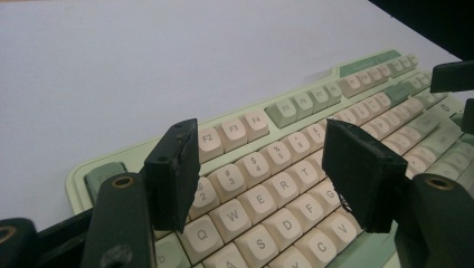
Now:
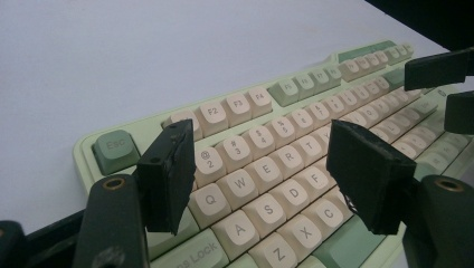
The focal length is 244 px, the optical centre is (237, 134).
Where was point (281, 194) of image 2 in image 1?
[274, 227]
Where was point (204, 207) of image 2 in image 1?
[195, 243]
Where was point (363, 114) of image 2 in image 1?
hidden
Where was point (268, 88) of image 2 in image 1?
[265, 108]
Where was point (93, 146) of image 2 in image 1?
[85, 178]
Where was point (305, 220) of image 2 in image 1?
[298, 255]
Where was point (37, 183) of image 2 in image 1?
[31, 210]
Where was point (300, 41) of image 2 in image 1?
[301, 50]
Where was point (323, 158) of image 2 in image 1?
[319, 183]
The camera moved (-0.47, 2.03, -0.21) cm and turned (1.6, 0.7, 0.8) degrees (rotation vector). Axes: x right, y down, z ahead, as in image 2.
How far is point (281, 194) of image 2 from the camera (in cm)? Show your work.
In image 1: (274, 227)
Lens distortion: small
With the camera's turn undone = (274, 227) rotated by (-1.6, -0.7, -0.8) degrees = (273, 234)
Shift in y = 234 - 194 = 40 px
Pixels from centre = 234 - 134 = 100 px
Depth = (focal length × move down - pixels from centre × move ahead) / shift = (244 × 2.03 - 100 × (-0.21)) / 40 = (495.32 - (-21)) / 40 = 516.32 / 40 = 12.9 cm
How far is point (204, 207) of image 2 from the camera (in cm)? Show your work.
In image 1: (195, 243)
Lens distortion: small
With the camera's turn undone = (195, 243) rotated by (-1.6, -0.7, -0.8) degrees = (193, 252)
Shift in y = 252 - 207 = 45 px
Pixels from centre = 252 - 134 = 118 px
Depth = (focal length × move down - pixels from centre × move ahead) / shift = (244 × 2.03 - 118 × (-0.21)) / 45 = (495.32 - (-24.78)) / 45 = 520.1 / 45 = 11.6 cm
